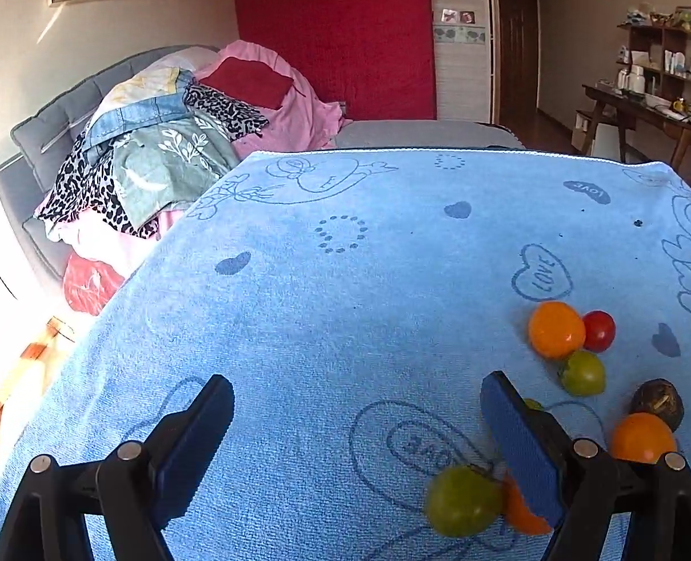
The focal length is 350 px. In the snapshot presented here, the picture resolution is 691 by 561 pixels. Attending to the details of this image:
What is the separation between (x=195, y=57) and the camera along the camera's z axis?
1657 mm

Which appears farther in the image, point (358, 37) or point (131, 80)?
point (358, 37)

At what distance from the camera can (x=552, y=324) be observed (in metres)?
0.191

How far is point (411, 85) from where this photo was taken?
262.8 centimetres

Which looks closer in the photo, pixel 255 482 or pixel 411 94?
pixel 255 482

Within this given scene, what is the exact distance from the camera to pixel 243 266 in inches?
12.06

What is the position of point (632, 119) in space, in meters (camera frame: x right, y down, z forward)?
(2.246, -1.279, 1.851)

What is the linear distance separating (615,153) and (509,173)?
2.693 metres

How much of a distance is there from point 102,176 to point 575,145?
3.288 metres

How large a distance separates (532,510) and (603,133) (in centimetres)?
305.0

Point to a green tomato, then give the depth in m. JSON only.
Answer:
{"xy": [462, 499], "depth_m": 0.119}

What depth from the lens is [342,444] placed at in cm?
17.2

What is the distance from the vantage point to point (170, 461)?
0.227 feet

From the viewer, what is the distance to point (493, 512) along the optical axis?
0.116 meters

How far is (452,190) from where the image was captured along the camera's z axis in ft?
1.299

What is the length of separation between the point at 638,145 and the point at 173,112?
300.9 cm

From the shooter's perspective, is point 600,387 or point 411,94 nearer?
point 600,387

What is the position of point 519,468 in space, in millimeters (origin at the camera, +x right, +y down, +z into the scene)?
(47, 51, 77)

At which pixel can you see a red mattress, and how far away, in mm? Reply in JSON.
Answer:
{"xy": [338, 31], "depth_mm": 2477}
